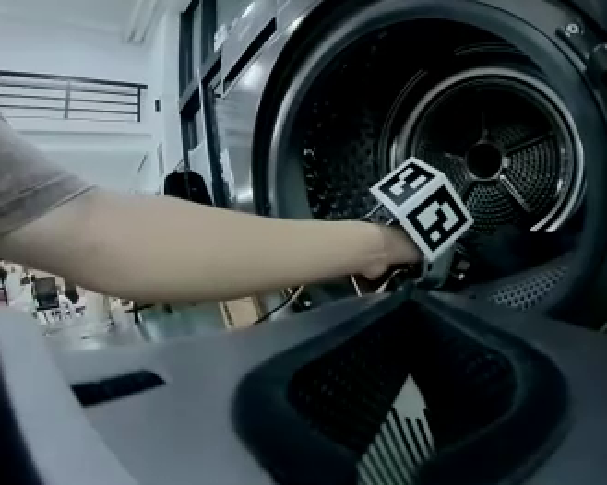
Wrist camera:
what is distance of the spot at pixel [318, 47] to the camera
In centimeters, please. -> approximately 29.0 centimeters
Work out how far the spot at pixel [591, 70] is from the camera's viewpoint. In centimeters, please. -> approximately 9.6 centimeters
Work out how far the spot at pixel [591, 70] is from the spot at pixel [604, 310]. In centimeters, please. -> approximately 19.5 centimeters
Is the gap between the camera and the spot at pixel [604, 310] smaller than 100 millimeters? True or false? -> false
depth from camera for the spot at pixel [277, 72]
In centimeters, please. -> approximately 34.0 centimeters
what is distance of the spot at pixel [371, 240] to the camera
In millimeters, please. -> approximately 281 millimeters
